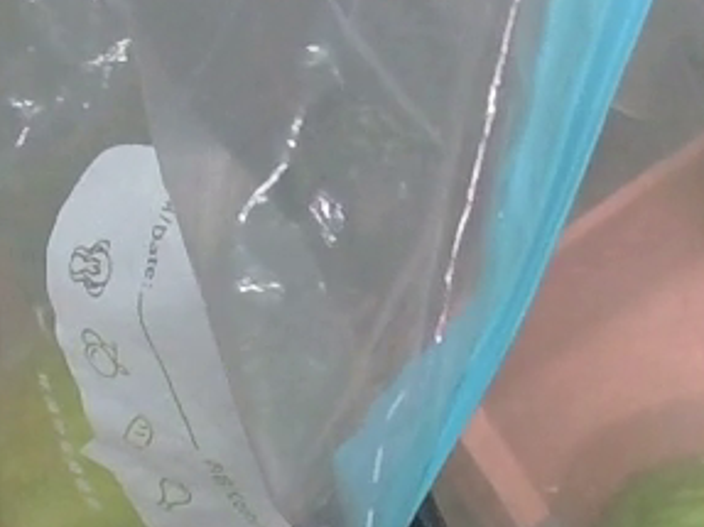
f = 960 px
Query: how far away is the spot at pixel (65, 84) from the camera in this shot
(Unit: metres) Format: JSON
Result: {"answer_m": 0.358}
Query: The spot at pixel (84, 11) vs the spot at pixel (420, 466), which is nearer the lens? Format: JSON
Result: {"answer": "spot at pixel (420, 466)"}
Query: Can you tell how far the spot at pixel (518, 378) is from the camera, in metres? Format: JSON
Result: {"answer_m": 0.364}
